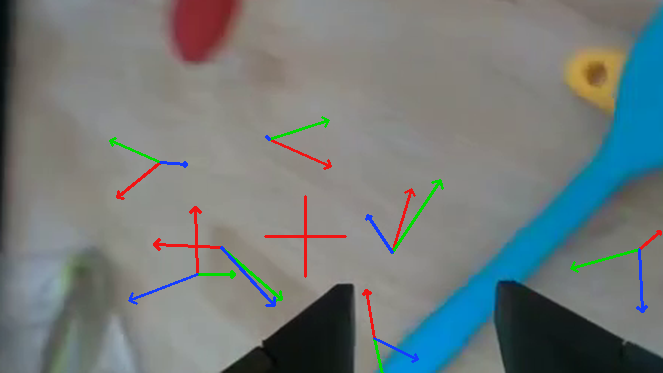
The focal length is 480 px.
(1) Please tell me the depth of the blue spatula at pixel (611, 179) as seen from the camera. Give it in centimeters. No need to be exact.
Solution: 12
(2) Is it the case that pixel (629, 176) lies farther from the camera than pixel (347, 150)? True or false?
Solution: False
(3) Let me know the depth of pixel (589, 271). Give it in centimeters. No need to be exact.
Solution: 14
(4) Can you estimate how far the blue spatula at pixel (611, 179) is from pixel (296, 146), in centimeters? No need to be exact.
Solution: 14
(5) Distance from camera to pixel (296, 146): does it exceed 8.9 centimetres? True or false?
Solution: True
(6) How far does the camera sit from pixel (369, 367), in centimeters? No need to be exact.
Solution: 20
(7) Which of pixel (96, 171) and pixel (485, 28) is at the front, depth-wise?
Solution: pixel (485, 28)
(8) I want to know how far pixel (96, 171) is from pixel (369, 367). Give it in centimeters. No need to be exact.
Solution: 24
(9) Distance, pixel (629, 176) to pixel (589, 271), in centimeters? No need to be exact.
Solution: 4
